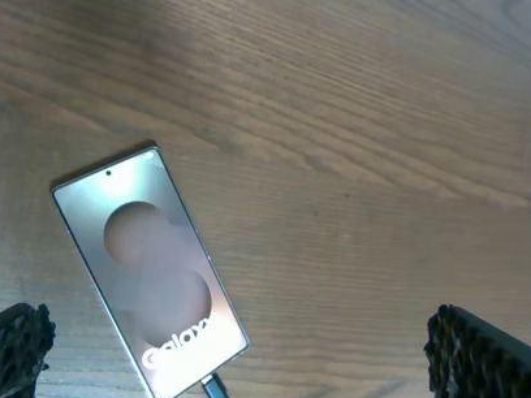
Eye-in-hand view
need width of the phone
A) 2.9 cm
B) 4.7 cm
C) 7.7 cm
C) 7.7 cm
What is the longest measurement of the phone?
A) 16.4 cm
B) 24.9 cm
A) 16.4 cm
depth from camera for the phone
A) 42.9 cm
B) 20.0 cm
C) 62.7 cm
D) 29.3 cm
D) 29.3 cm
